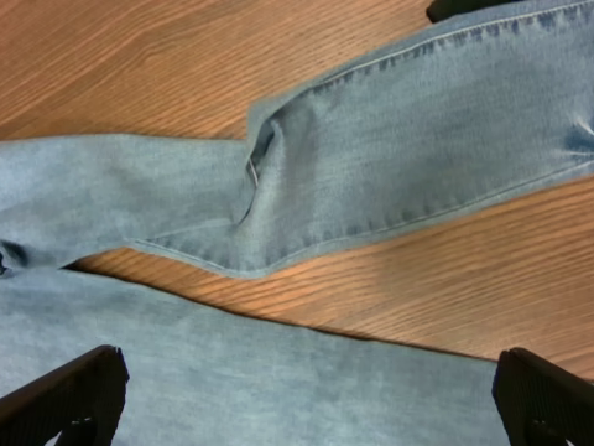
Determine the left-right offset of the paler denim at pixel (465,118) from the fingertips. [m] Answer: 0.120 right
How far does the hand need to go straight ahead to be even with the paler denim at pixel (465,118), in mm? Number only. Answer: 244
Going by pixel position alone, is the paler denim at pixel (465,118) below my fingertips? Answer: no
